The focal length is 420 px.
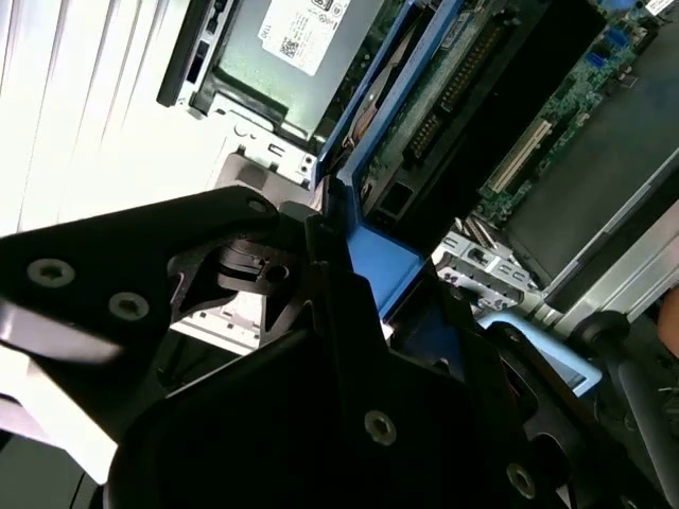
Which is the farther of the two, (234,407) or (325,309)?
(325,309)

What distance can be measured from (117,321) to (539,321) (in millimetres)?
611

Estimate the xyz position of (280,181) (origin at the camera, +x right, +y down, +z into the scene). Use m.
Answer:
(-0.065, -0.080, 0.475)

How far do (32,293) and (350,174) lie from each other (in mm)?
116

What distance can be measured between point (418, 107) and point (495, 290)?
296 millimetres

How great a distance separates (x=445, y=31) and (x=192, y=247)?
0.111 meters

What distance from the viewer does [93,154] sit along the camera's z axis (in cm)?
46.2

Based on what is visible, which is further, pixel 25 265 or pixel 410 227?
pixel 410 227

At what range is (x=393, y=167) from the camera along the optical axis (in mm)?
134

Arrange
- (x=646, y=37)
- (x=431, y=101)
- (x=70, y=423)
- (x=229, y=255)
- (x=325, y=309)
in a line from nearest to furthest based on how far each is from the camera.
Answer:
(x=70, y=423)
(x=325, y=309)
(x=229, y=255)
(x=431, y=101)
(x=646, y=37)

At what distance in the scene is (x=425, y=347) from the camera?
11.6 cm

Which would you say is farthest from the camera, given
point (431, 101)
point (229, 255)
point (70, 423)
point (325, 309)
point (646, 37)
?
point (646, 37)

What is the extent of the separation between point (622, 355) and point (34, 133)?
0.756 m

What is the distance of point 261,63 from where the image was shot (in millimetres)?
274

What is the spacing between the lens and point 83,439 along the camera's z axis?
63 mm

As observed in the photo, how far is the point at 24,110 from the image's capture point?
1.437ft

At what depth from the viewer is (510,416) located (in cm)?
8.4

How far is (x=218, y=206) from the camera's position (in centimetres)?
10.1

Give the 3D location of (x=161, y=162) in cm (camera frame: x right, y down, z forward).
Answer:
(-19.7, -10.0, 46.7)

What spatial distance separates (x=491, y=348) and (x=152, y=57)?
1.450ft

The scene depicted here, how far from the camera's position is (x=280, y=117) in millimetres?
290

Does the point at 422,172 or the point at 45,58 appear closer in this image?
the point at 422,172

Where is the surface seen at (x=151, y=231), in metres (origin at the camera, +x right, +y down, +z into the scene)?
(-0.038, -0.004, 0.084)
